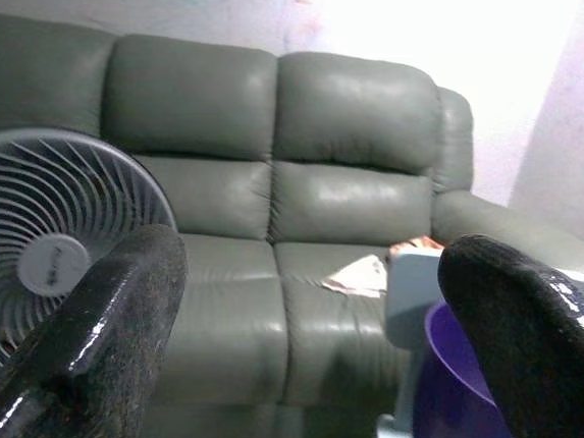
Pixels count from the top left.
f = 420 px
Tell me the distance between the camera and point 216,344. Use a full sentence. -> From the viewpoint of this photo, point 216,344 is 773 millimetres away.
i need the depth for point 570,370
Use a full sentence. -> The picture puts point 570,370 at a depth of 62 millimetres.
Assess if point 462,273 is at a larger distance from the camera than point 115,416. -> yes
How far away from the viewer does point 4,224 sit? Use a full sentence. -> Looking through the camera, point 4,224 is about 382 millimetres away.
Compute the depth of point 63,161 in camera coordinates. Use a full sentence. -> Measured from the camera, point 63,161 is 398 millimetres away.
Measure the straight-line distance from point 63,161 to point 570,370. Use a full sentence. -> From point 63,161 to point 570,370 it is 435 millimetres.
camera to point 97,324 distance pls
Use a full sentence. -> In this image, the depth of point 97,324 is roughly 60 millimetres.
